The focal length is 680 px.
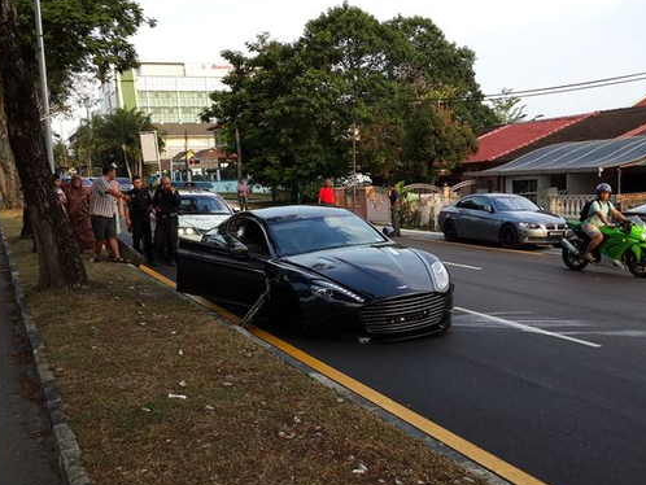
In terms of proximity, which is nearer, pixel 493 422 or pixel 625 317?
pixel 493 422

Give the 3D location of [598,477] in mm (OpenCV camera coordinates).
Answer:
(1607, 1372, 3839)

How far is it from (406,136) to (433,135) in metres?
1.51

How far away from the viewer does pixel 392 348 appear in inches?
270

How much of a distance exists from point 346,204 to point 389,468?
27.8 meters

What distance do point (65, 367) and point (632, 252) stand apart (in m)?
9.95

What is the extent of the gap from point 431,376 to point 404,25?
45.5 metres

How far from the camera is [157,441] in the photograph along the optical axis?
14.2 feet

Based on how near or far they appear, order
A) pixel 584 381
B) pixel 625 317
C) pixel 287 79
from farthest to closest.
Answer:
pixel 287 79, pixel 625 317, pixel 584 381

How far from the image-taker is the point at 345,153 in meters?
38.1

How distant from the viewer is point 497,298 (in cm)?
986

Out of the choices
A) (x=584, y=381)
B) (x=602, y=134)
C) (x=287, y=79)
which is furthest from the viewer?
(x=287, y=79)

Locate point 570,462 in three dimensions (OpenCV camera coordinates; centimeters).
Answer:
(152, 135, 406)

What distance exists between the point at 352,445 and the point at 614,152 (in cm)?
2298

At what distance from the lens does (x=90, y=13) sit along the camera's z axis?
23365mm

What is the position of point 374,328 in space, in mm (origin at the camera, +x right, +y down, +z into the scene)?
(527, 887, 6906)

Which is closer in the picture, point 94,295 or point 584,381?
point 584,381

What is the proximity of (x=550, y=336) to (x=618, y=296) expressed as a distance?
3.23 m

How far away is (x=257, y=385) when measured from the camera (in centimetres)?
544

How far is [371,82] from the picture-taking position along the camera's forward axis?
125ft

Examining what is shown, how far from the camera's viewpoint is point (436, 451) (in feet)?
13.3

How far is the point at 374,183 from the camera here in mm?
40581

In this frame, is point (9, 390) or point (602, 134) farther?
point (602, 134)
